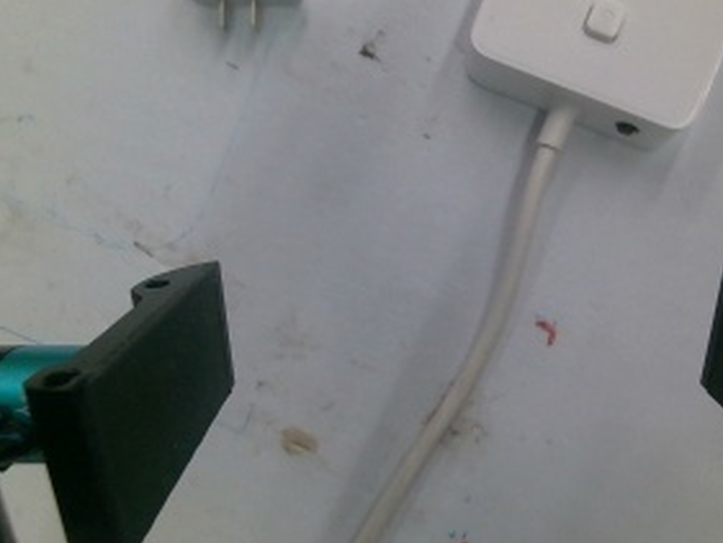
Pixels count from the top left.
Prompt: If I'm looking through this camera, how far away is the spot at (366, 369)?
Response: Estimated at 23.1 cm.

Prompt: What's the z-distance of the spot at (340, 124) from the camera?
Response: 23.5 cm from the camera.

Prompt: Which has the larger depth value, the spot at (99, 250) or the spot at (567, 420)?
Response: The spot at (99, 250) is the farther one.

